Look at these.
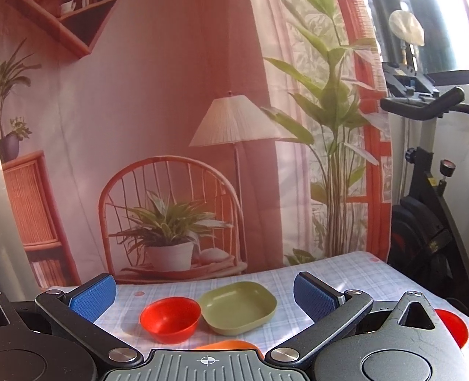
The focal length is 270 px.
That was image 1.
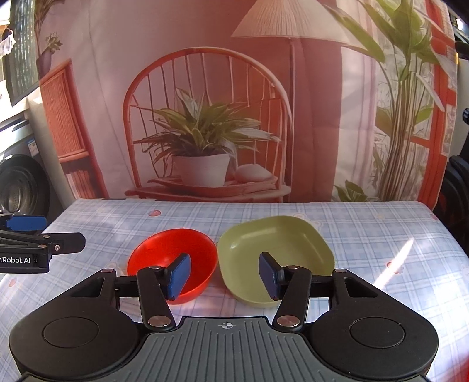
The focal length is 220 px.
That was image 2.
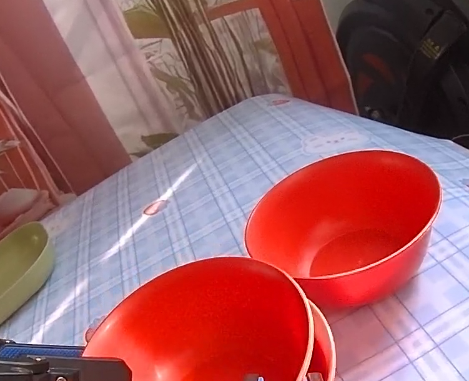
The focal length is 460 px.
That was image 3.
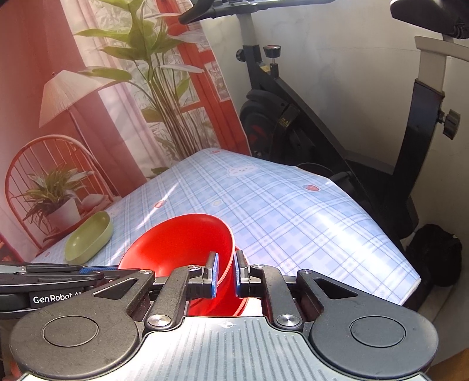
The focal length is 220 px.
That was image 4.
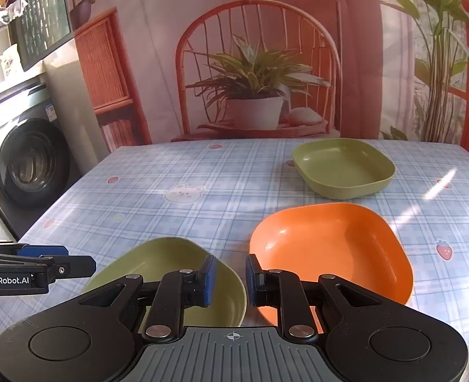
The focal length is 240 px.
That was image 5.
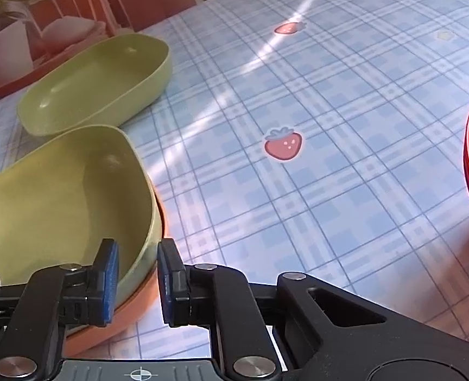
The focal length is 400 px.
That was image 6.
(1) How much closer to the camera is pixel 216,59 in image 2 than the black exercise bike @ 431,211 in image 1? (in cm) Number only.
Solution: 35.1
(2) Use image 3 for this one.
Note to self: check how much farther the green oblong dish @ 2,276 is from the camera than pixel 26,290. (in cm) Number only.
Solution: 8.1
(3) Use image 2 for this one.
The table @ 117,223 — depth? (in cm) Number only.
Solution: 43.2
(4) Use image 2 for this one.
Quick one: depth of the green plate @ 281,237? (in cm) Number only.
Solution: 32.9
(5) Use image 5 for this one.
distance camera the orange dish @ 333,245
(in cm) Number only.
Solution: 24.4
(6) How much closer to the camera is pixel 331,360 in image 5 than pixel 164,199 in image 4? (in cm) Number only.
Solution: 43.4
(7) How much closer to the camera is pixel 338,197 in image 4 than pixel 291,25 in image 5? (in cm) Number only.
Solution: 13.0
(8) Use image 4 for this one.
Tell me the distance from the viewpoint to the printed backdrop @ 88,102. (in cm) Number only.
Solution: 52.7
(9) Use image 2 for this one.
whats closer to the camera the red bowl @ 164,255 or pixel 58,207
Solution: red bowl @ 164,255
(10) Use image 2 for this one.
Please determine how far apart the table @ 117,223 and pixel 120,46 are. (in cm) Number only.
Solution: 42.2
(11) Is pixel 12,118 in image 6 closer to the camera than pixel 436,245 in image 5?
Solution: no
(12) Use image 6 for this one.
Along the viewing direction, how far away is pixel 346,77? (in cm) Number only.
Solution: 29.1
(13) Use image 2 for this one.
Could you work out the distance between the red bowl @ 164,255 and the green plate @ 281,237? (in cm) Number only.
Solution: 17.8
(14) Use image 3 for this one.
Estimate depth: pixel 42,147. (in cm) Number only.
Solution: 71.7
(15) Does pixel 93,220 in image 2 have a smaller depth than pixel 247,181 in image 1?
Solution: yes
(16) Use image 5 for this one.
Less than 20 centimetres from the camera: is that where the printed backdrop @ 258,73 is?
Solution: no
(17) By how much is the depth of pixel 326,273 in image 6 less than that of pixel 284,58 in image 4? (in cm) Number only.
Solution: 64.9
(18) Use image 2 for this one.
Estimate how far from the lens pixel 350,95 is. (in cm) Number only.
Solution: 37.9
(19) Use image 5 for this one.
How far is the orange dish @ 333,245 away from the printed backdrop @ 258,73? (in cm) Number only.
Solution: 46.1
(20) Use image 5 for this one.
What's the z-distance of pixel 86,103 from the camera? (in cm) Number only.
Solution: 108.4
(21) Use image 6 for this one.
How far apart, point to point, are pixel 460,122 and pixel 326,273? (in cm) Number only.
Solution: 13.3
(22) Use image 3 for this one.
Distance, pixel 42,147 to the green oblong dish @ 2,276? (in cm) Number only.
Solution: 27.1
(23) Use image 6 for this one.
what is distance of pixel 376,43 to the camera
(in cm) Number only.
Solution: 30.8
